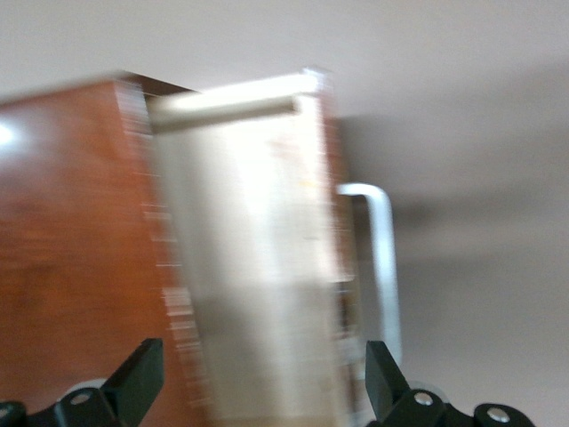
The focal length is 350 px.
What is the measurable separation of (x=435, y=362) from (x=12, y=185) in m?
0.471

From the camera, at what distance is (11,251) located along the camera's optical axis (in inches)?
9.66

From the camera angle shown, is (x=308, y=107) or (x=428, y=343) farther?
(x=428, y=343)

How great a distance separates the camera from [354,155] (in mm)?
394

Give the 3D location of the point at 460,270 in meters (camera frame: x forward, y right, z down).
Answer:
(0.402, 0.203, 0.063)

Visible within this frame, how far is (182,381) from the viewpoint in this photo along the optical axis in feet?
0.811

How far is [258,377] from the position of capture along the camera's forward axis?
34.1 centimetres

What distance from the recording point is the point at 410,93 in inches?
14.56

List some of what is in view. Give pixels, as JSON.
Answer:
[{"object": "handle", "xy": [383, 257]}]

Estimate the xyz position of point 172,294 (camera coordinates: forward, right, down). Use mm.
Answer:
(237, -79, 54)

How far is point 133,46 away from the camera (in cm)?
40.8

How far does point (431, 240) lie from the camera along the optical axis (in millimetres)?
400

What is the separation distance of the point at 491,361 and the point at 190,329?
1.230 ft

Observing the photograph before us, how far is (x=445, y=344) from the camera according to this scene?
425mm

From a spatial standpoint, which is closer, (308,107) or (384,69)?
(308,107)

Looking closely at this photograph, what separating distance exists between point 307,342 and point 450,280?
0.198 m

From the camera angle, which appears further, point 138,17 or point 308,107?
point 138,17

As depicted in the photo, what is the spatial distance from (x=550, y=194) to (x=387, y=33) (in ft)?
0.806
